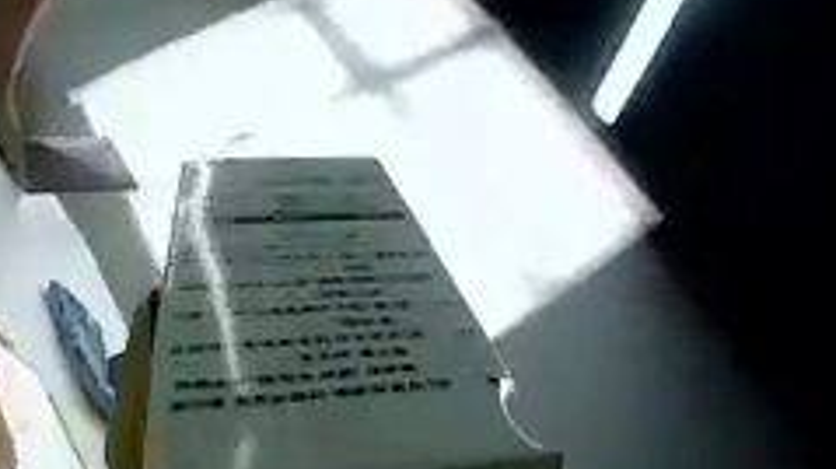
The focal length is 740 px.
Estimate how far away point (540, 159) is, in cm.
304.6
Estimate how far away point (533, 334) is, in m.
2.62
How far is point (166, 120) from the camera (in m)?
3.10
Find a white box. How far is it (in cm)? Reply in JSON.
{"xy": [323, 376], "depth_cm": 9.8}
